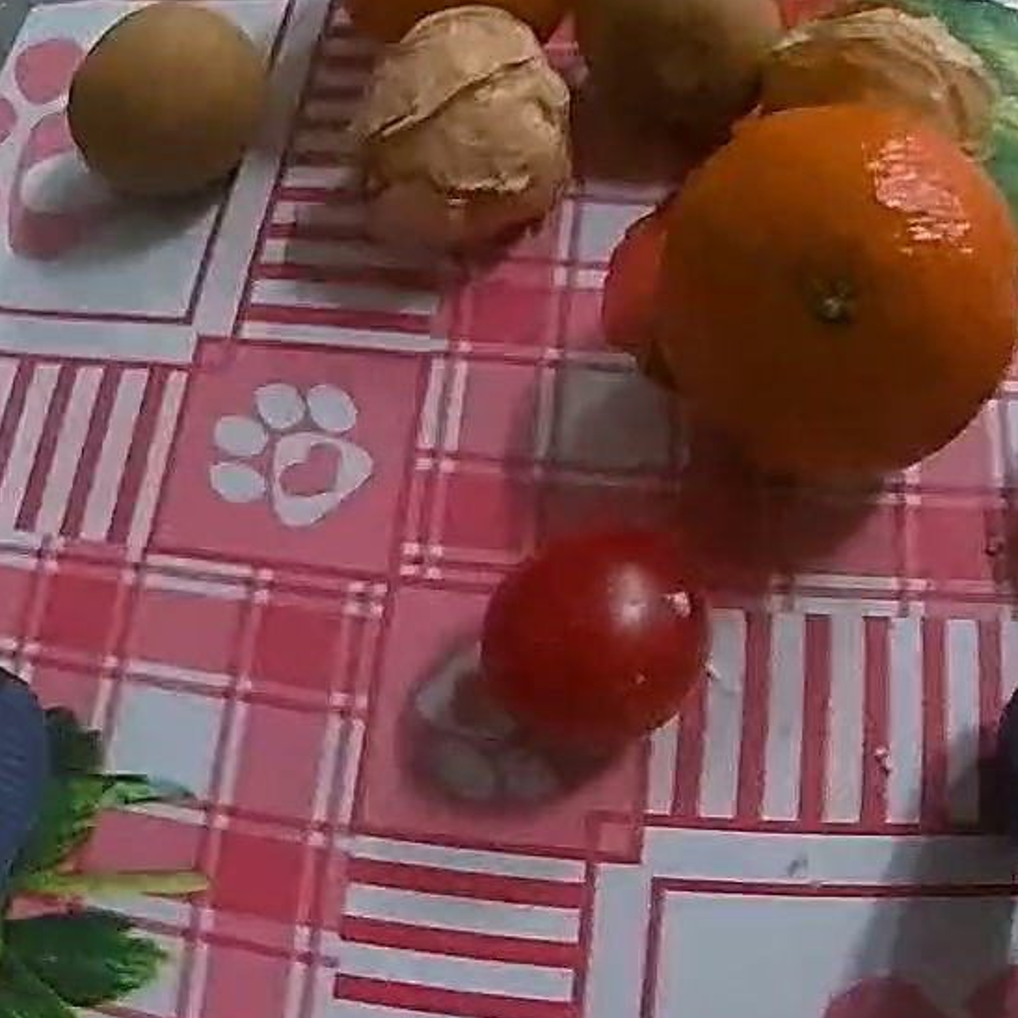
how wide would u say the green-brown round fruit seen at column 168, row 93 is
Probably around 1 inch.
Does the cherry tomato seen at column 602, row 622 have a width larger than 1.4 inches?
No.
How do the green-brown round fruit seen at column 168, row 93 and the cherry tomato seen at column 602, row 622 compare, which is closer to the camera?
The cherry tomato is nearer the lens.
